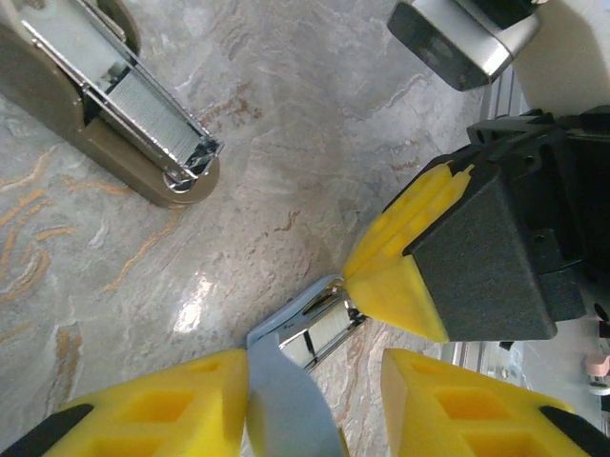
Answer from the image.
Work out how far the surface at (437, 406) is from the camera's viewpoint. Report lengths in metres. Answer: Maybe 0.06 metres.
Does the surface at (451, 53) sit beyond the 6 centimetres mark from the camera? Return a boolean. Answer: true
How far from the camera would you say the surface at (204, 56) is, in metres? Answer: Close to 0.13 metres.
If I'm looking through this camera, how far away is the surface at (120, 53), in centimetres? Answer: 9 centimetres or so.
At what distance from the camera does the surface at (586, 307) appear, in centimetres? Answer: 13 centimetres.
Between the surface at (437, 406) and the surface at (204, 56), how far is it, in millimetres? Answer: My estimate is 130 millimetres.
